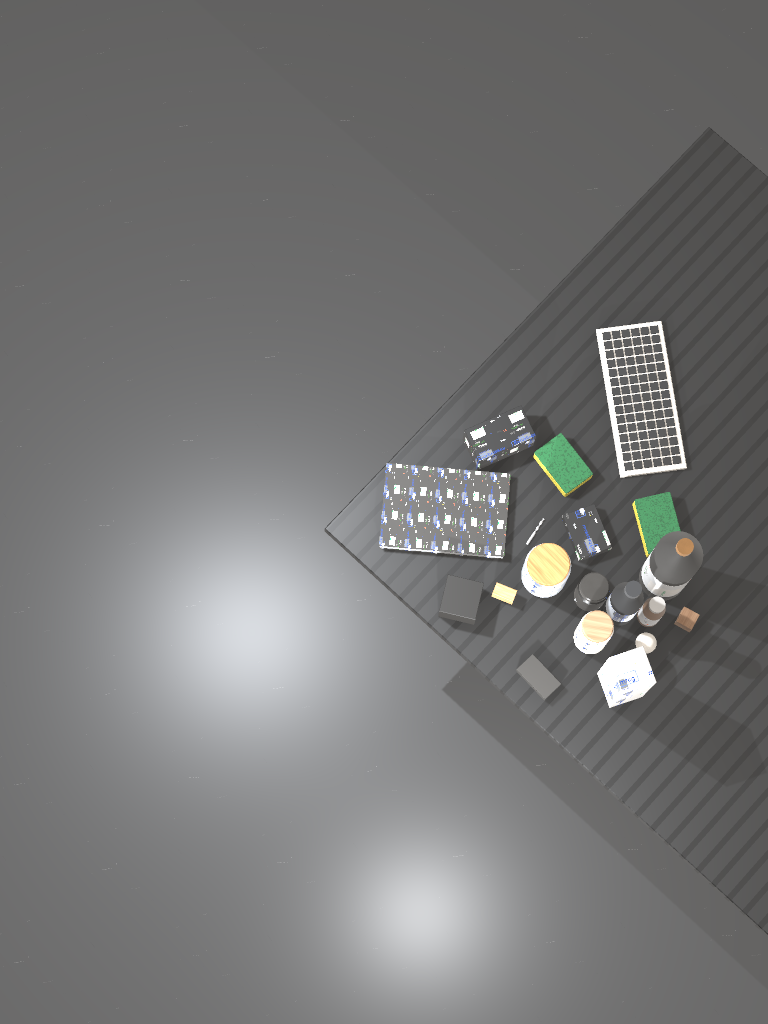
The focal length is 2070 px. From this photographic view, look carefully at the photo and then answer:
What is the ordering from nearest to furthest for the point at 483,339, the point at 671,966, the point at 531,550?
the point at 531,550, the point at 671,966, the point at 483,339

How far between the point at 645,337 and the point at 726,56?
4.635 ft

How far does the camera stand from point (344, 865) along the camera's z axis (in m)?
4.758

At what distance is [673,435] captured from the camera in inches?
158.74

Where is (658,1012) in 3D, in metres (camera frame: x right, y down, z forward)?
(0.621, 1.133, 4.691)

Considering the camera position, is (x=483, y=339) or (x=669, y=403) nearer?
(x=669, y=403)

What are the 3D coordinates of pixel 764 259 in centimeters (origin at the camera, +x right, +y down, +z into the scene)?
(75.8, -50.3, 412.6)

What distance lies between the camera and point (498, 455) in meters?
3.986

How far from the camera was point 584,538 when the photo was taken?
3.973 meters

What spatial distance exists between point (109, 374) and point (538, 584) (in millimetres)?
1549

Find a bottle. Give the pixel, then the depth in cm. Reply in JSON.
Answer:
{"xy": [624, 602], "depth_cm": 380.3}

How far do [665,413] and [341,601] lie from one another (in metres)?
1.142

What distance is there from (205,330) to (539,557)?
1.464 metres

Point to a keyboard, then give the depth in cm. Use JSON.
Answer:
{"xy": [641, 399], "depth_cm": 404.9}

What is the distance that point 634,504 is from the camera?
3.993 m

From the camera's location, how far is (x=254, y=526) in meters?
4.927

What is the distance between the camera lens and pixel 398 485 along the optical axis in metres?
4.000

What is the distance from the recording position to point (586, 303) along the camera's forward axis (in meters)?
4.105

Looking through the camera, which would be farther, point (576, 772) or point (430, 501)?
point (576, 772)
